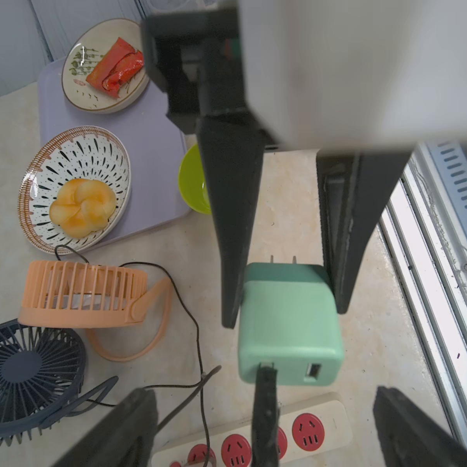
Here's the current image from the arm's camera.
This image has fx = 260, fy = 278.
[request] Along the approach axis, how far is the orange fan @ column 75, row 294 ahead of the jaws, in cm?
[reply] Close to 16.2 centimeters.
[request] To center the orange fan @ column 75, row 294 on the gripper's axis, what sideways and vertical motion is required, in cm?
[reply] The gripper should go 19.2 centimeters to the left and 8.0 centimeters down.
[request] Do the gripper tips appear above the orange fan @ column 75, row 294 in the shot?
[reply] No.
